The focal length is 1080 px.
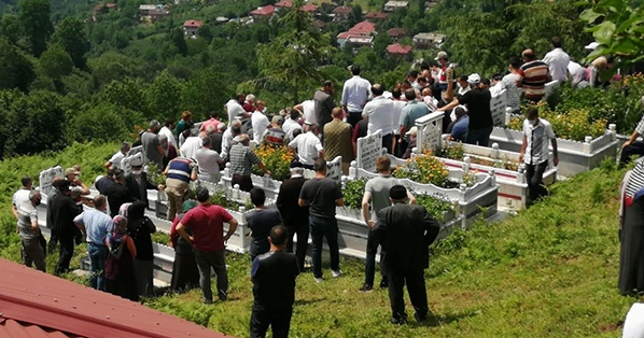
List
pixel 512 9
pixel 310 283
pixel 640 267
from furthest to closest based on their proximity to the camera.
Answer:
pixel 512 9 → pixel 310 283 → pixel 640 267

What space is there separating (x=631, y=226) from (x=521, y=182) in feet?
16.3

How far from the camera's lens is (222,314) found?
1228 centimetres

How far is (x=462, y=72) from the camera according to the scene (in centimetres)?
3179

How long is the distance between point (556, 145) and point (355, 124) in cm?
401

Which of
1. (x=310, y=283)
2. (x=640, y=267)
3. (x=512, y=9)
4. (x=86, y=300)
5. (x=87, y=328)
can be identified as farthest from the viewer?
(x=512, y=9)

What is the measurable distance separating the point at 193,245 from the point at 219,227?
446mm

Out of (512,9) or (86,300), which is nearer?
(86,300)

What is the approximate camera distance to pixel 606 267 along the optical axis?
42.8 ft

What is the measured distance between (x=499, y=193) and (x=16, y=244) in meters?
8.39

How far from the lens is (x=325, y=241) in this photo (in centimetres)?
1516

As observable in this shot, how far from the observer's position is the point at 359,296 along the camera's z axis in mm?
13304

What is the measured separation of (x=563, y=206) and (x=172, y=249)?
566 centimetres

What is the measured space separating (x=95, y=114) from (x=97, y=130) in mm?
3885

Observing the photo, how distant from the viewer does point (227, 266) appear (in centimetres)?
1516

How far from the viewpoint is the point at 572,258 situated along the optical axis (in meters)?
13.7

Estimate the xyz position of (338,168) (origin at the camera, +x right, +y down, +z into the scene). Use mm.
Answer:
(246, -8, 15962)

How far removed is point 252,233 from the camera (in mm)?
12709

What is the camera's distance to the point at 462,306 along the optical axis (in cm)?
1232

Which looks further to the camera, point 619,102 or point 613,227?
point 619,102

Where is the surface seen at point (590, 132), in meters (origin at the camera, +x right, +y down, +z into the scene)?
(4.40, -0.59, 17.77)

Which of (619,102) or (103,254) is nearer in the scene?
(103,254)

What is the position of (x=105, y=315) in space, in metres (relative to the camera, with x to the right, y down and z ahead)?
(-1.19, 0.81, 5.97)
